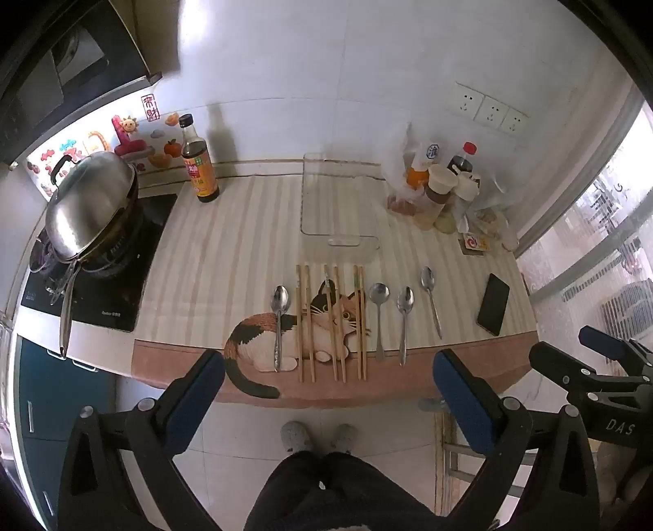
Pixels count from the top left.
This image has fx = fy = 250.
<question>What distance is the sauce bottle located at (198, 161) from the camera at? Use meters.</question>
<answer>0.485 meters</answer>
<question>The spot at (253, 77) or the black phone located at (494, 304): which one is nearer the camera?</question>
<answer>the spot at (253, 77)</answer>
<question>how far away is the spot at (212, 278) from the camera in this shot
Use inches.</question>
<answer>19.6 inches</answer>
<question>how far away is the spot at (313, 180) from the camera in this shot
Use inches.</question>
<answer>25.7 inches</answer>
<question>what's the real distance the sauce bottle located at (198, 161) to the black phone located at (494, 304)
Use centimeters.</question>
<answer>79.1 centimeters</answer>
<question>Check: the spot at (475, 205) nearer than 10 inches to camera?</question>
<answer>no</answer>
